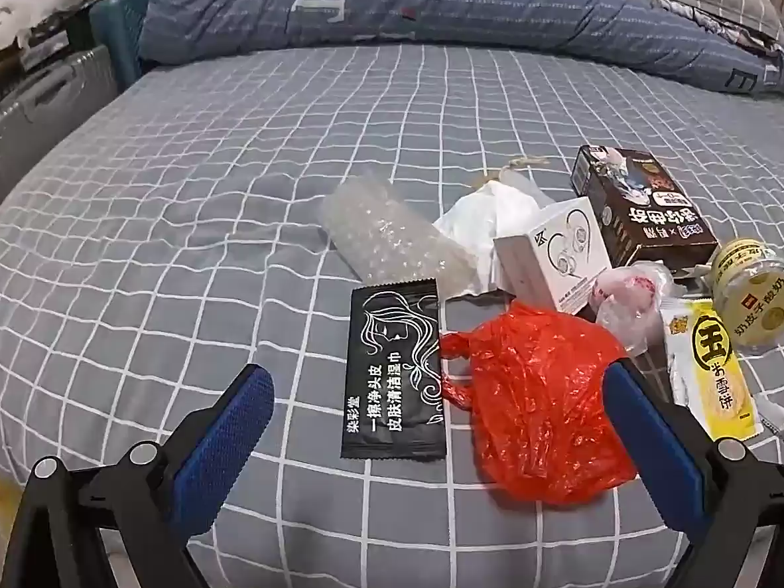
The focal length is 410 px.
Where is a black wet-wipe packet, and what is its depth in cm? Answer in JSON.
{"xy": [393, 401], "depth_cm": 22.9}
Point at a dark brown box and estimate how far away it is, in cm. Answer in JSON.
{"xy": [647, 218], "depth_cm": 31.7}
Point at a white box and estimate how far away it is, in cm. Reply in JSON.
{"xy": [552, 263], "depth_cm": 26.8}
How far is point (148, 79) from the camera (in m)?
0.740
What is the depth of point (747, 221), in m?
0.402
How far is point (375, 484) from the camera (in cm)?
20.0
